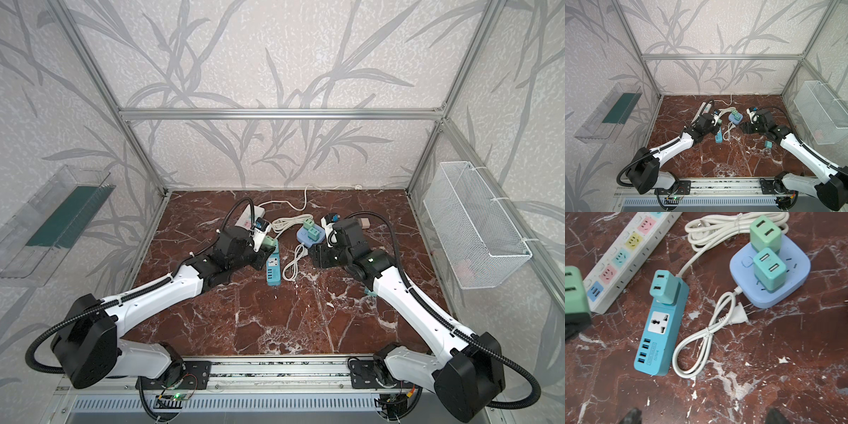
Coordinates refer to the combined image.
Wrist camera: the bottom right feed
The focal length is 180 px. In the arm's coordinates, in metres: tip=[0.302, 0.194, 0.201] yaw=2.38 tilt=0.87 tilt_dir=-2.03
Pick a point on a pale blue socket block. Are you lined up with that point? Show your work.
Pale blue socket block: at (794, 273)
Going straight down, the gripper lands at: (744, 395)
Error right in the picture ≈ 0.088 m
Error up in the picture ≈ 0.154 m
Picture right, in the arm's axes = (cos(yaw), sin(yaw)) = (cos(2.38), sin(2.38)) = (-0.724, 0.690)
Picture up, in the arm's axes = (-sin(yaw), cos(yaw)) = (-0.690, -0.724)
Move = error right * picture right + error up * picture up = 0.088 * (-0.724, 0.690) + 0.154 * (-0.690, -0.724) = (-0.170, -0.051) m
Goal = tip + move = (0.302, 0.194) + (-0.170, -0.051) = (0.132, 0.143) m
Length of the move = sqrt((-0.170)^2 + (-0.051)^2) = 0.177 m
Lined up (within 0.02 m)? 0.177 >= 0.02, so no
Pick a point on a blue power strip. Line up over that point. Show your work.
Blue power strip: at (662, 329)
Going straight down, the gripper lands at: (744, 395)
Error right in the picture ≈ -0.124 m
Error up in the picture ≈ 0.096 m
Picture right, in the arm's axes = (cos(yaw), sin(yaw)) = (cos(2.38), sin(2.38)) = (-0.724, 0.690)
Picture up, in the arm's axes = (-sin(yaw), cos(yaw)) = (-0.690, -0.724)
Move = error right * picture right + error up * picture up = -0.124 * (-0.724, 0.690) + 0.096 * (-0.690, -0.724) = (0.024, -0.155) m
Goal = tip + move = (0.302, 0.194) + (0.024, -0.155) = (0.326, 0.039) m
Length of the move = sqrt(0.024^2 + (-0.155)^2) = 0.157 m
Lined up already (within 0.02 m)? 0.157 >= 0.02, so no
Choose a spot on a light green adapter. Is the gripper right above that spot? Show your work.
Light green adapter: at (764, 233)
Going straight down, the gripper lands at: (744, 395)
Error right in the picture ≈ 0.053 m
Error up in the picture ≈ 0.191 m
Picture right, in the arm's axes = (cos(yaw), sin(yaw)) = (cos(2.38), sin(2.38)) = (-0.724, 0.690)
Picture up, in the arm's axes = (-sin(yaw), cos(yaw)) = (-0.690, -0.724)
Move = error right * picture right + error up * picture up = 0.053 * (-0.724, 0.690) + 0.191 * (-0.690, -0.724) = (-0.170, -0.102) m
Goal = tip + move = (0.302, 0.194) + (-0.170, -0.102) = (0.132, 0.092) m
Length of the move = sqrt((-0.170)^2 + (-0.102)^2) = 0.198 m
Lined up (within 0.02 m)? 0.198 >= 0.02, so no
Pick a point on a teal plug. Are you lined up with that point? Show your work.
Teal plug: at (664, 286)
Going straight down, the gripper lands at: (744, 395)
Error right in the picture ≈ -0.097 m
Error up in the picture ≈ 0.142 m
Picture right, in the arm's axes = (cos(yaw), sin(yaw)) = (cos(2.38), sin(2.38)) = (-0.724, 0.690)
Picture up, in the arm's axes = (-sin(yaw), cos(yaw)) = (-0.690, -0.724)
Move = error right * picture right + error up * picture up = -0.097 * (-0.724, 0.690) + 0.142 * (-0.690, -0.724) = (-0.028, -0.170) m
Goal = tip + move = (0.302, 0.194) + (-0.028, -0.170) = (0.274, 0.024) m
Length of the move = sqrt((-0.028)^2 + (-0.170)^2) = 0.172 m
Lined up (within 0.02 m)? 0.172 >= 0.02, so no
